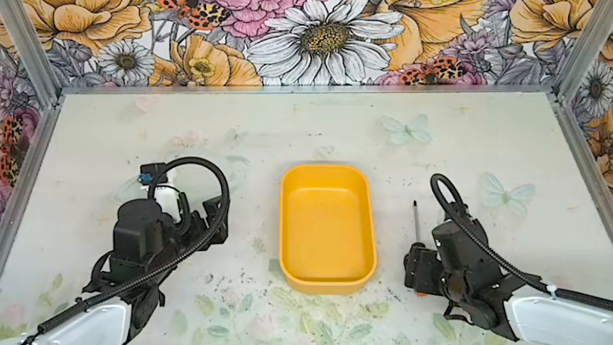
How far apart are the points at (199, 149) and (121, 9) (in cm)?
32.9
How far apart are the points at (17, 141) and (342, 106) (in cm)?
70.4
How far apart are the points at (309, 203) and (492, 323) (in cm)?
44.4
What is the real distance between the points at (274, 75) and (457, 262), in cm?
66.1
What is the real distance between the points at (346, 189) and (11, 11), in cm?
75.3
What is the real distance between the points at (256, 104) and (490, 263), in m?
0.65
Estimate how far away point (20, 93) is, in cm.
115.7
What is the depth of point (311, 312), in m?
0.91
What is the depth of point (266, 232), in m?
1.01
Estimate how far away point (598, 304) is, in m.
0.55
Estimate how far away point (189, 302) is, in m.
0.92
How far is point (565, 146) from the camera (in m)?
1.16
